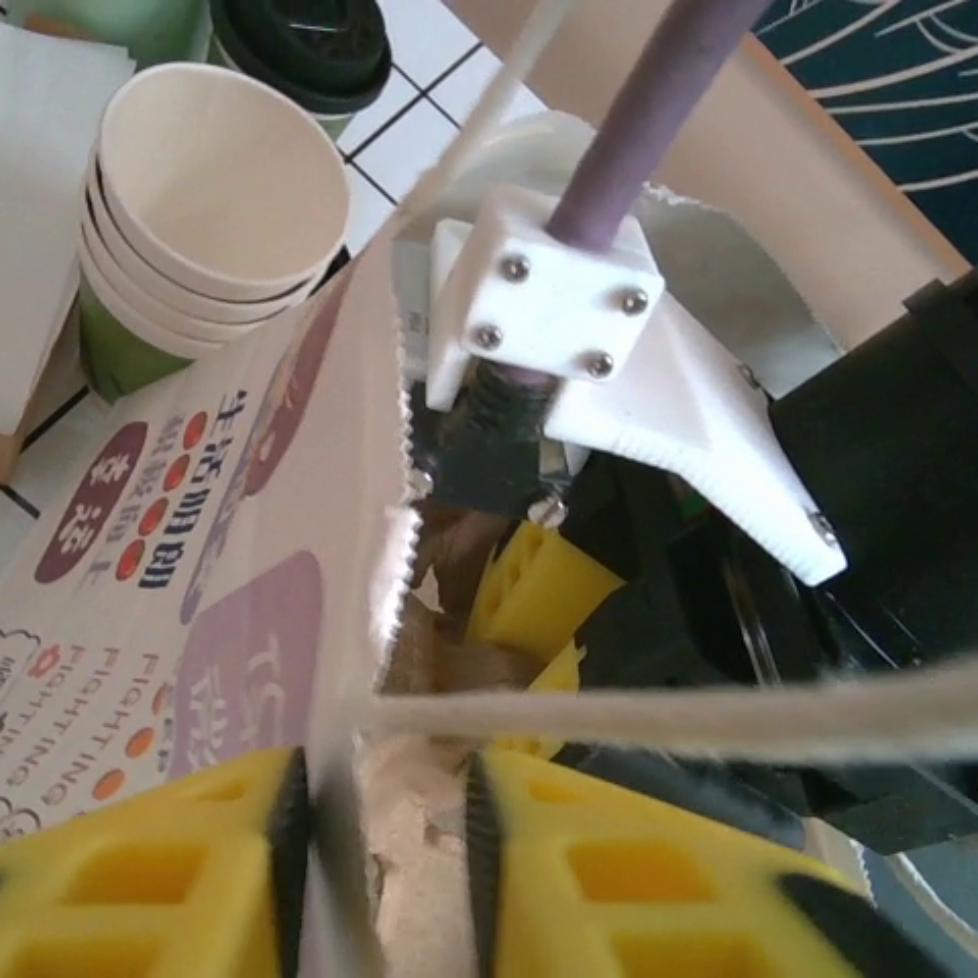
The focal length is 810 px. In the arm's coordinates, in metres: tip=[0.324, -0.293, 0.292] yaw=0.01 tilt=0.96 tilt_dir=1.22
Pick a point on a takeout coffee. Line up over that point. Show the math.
Takeout coffee: pixel (306, 37)
Spot straight below the gripper: (90, 825)
Offset right in the picture ≈ 0.034 m
Offset up in the picture ≈ 0.326 m
Picture right, in the arm's axes = (cos(yaw), sin(yaw)) = (cos(0.01), sin(0.01)) = (1.000, 0.010)
Picture up, in the arm's axes = (-sin(yaw), cos(yaw)) = (-0.010, 1.000)
Move = offset right · picture right + offset up · picture up = 0.034 · (1.000, 0.010) + 0.326 · (-0.010, 1.000) = (0.031, 0.326) m
Target = tip + move = (0.324, -0.293) + (0.031, 0.326) = (0.355, 0.033) m
Distance to move = √(0.031² + 0.326²) = 0.327 m
Lined up already (within 0.02 m)? 0.327 ≥ 0.02, so no
